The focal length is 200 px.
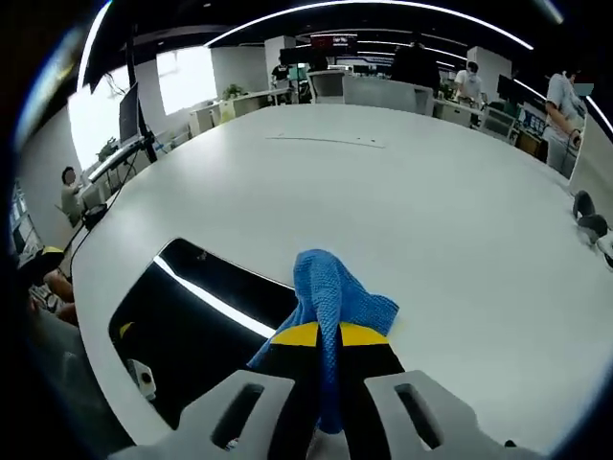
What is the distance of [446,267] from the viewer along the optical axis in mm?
156

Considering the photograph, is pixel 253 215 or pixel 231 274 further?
pixel 253 215

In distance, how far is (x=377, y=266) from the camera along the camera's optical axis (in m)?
0.17

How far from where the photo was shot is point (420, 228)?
0.19 meters

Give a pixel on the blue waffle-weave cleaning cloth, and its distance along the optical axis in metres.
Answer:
[332, 292], 0.113 metres

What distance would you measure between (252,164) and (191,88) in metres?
5.15

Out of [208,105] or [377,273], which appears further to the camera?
[208,105]

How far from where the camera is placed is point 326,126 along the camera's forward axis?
51.1 cm

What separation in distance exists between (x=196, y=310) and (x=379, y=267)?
15.9cm

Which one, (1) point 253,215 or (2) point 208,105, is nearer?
(1) point 253,215

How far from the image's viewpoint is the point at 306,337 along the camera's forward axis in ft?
0.28

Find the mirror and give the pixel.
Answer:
[196, 321]

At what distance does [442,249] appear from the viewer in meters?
0.17

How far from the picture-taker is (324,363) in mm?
80

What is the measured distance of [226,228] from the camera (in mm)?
214

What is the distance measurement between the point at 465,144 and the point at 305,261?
1.967 feet

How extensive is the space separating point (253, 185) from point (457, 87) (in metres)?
3.79

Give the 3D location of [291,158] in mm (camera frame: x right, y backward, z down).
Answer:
(-47, -344, -134)

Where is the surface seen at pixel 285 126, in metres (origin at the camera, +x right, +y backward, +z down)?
(-0.095, -0.540, -0.317)
